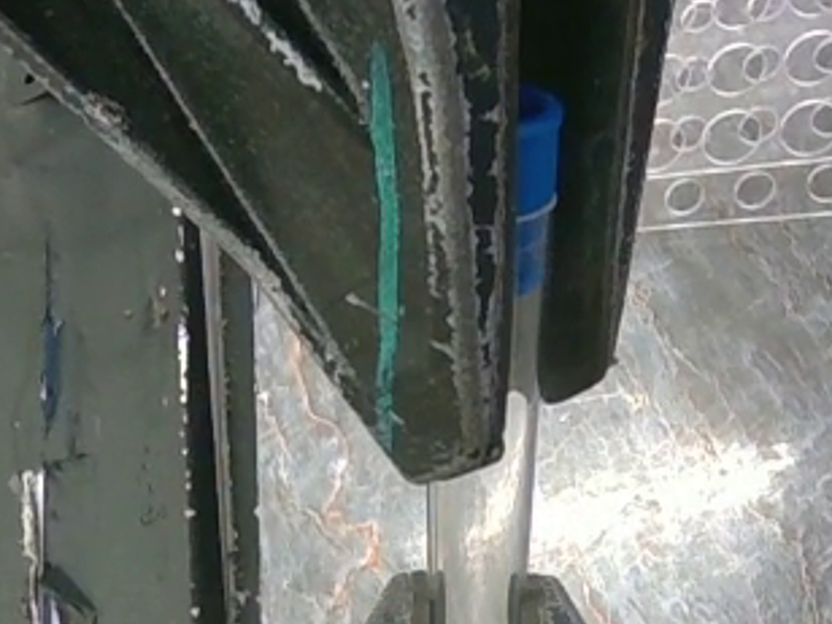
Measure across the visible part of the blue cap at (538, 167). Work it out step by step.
True span ≈ 1.1 cm
Endpoints: (536, 212), (542, 91)
Apparent span = sqrt((542 - 536)^2 + (212 - 91)^2) = 121 px
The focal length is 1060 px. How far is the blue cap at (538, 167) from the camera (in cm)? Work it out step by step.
Distance = focal length * true span / apparent span = 1060 * 1.1 / 121 = 9.6 cm
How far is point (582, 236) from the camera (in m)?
0.106
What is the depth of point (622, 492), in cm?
27.9
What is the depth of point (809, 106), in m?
0.279
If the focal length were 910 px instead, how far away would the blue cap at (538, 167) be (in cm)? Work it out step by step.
Distance = focal length * true span / apparent span = 910 * 1.1 / 121 = 8.3 cm
